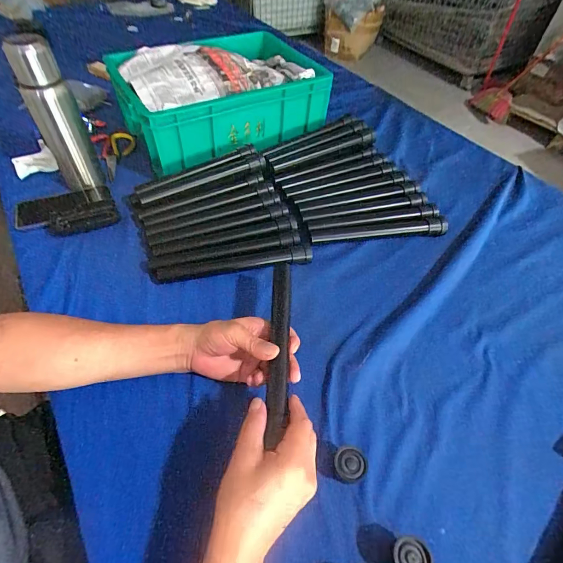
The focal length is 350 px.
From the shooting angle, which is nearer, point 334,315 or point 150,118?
point 334,315

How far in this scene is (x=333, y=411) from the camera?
0.424 meters

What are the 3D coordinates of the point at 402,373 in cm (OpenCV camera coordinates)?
(16.2, 12.3, 46.3)

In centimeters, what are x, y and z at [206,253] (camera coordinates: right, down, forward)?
(-12.2, -4.5, 56.2)

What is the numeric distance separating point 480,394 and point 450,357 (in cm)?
5.7

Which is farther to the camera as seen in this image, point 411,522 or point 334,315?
point 334,315

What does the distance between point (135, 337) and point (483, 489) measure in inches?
16.95

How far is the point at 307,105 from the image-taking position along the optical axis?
0.732m

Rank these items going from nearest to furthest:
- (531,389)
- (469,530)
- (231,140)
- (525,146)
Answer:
(469,530) → (531,389) → (231,140) → (525,146)

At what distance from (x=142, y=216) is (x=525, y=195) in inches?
29.60

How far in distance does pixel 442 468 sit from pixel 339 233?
0.380m

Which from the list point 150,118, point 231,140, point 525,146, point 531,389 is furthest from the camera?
point 525,146

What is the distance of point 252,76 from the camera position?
689mm

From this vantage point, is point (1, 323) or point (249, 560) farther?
point (1, 323)

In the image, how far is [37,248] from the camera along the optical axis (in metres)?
0.578

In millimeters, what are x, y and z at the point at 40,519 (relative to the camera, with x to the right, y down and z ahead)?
(-266, 263, 375)

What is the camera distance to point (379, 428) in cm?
41.8

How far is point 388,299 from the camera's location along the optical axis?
1.776ft

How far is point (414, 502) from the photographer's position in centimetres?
37.0

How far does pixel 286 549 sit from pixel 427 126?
922 millimetres

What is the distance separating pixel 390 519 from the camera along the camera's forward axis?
358 mm

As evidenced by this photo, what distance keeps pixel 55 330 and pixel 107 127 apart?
0.585 metres

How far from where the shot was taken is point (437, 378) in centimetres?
46.6
